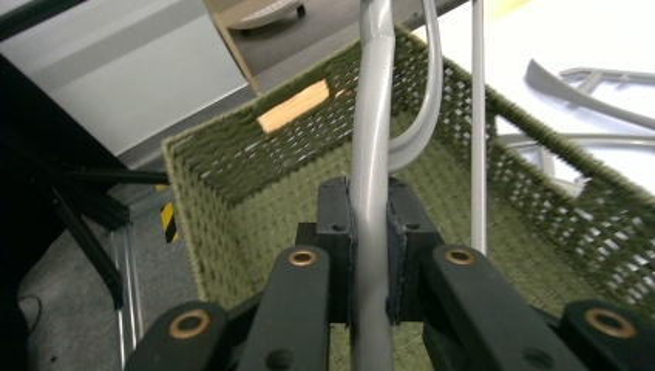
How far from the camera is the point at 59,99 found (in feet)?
3.879

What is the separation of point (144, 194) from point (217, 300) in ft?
4.326

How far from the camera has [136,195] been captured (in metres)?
1.364

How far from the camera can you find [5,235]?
1.081m

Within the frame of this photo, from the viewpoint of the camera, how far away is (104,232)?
4.234ft

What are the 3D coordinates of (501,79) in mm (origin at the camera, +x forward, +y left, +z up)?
(409, -212, 130)

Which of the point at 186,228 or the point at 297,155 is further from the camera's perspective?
the point at 297,155

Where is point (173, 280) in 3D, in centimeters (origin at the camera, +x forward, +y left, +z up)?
(110.0, 50.9, -31.4)

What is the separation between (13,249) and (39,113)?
0.512m

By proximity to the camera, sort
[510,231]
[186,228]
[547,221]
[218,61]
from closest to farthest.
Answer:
[186,228] → [547,221] → [510,231] → [218,61]

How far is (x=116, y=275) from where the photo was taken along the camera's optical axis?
1.118m

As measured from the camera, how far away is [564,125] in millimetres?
350

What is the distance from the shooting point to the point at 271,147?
0.374m

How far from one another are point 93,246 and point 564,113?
1.279 m

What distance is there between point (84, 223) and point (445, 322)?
1.326m

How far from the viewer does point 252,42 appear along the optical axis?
180.0cm

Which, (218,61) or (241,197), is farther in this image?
(218,61)

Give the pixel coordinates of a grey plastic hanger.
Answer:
(371, 139)
